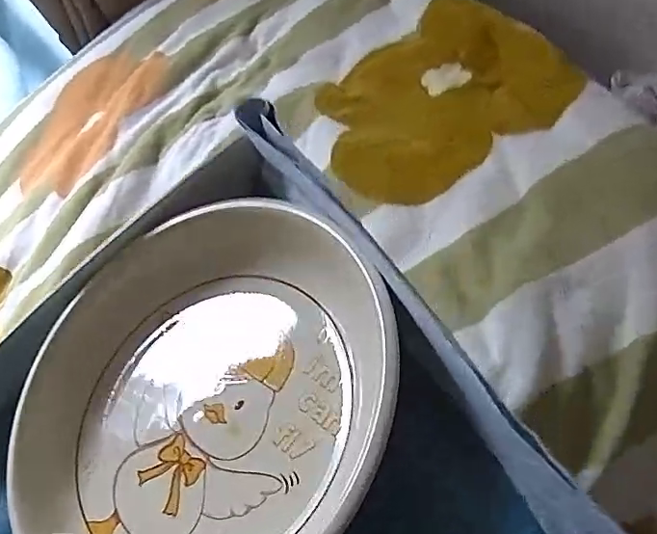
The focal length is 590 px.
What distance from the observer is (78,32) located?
3.634 feet

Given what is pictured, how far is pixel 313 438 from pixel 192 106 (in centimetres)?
62.8

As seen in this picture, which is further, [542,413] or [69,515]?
[542,413]

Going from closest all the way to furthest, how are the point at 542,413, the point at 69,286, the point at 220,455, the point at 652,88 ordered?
the point at 220,455 → the point at 69,286 → the point at 542,413 → the point at 652,88

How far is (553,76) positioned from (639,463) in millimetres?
325

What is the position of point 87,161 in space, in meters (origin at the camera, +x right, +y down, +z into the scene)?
(-0.331, -0.159, 0.776)

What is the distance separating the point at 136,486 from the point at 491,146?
0.385 metres

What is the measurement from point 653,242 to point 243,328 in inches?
11.94

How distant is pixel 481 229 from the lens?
1.465ft

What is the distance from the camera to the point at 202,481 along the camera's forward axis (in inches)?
8.21

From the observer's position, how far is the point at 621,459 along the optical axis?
0.369 m

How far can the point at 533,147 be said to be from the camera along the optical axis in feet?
1.485

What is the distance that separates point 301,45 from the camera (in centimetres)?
70.9

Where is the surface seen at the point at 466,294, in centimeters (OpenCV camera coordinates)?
(10.2, 1.8, 42.8)

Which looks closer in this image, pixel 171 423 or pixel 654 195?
pixel 171 423

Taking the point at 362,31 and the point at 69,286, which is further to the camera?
the point at 362,31

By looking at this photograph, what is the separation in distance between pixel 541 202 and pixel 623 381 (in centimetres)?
14.4

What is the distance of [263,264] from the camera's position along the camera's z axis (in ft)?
0.815

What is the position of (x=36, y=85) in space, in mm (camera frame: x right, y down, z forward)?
(-688, -476, 1277)

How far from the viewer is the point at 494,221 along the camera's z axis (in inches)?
17.46

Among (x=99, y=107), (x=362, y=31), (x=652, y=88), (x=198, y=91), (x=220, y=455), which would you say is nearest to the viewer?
(x=220, y=455)

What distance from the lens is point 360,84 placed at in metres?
0.608

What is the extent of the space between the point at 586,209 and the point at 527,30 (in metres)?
0.225
